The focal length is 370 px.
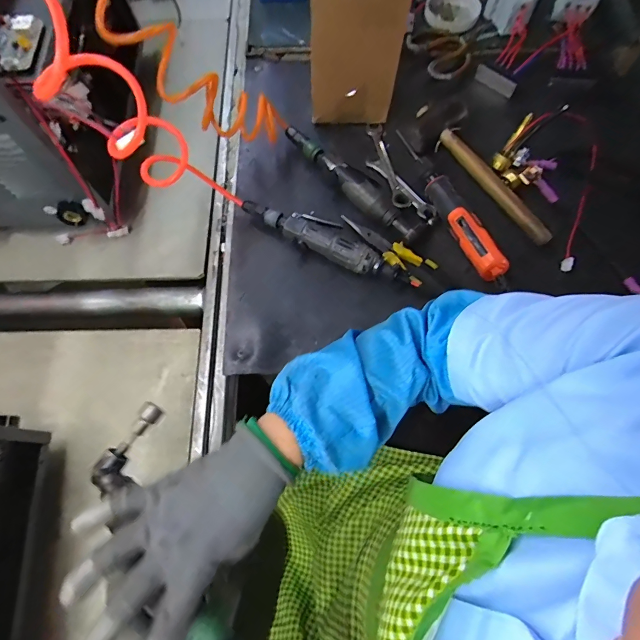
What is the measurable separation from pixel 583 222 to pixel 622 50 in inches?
16.89

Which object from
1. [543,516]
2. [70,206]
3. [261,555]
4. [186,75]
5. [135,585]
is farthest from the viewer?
[186,75]

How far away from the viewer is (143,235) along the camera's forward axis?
0.609 m

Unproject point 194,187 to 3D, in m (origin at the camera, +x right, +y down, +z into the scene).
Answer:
(-0.209, -0.221, 0.620)

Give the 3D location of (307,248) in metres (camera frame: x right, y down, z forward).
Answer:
(-0.019, -0.108, 0.560)

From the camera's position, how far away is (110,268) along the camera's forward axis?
596mm

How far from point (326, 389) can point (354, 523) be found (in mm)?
314

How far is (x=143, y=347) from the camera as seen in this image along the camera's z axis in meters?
0.539

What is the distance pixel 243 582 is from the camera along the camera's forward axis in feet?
2.100

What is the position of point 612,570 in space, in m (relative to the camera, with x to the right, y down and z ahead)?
(0.130, 0.111, 0.164)

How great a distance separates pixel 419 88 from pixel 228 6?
1.648 feet

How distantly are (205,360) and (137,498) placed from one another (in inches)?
10.25

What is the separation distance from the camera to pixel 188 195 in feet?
2.028

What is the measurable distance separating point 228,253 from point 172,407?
24.5 cm

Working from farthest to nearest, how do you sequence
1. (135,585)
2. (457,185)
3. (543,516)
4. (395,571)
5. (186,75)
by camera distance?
(186,75), (457,185), (395,571), (135,585), (543,516)

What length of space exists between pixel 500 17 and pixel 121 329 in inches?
36.28

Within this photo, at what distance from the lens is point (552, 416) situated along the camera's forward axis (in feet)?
0.778

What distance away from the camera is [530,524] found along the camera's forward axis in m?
0.224

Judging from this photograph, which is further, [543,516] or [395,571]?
[395,571]

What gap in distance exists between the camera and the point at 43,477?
45.4cm

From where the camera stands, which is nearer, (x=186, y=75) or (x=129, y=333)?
(x=129, y=333)

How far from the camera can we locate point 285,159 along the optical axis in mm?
636

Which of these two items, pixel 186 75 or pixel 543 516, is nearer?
pixel 543 516
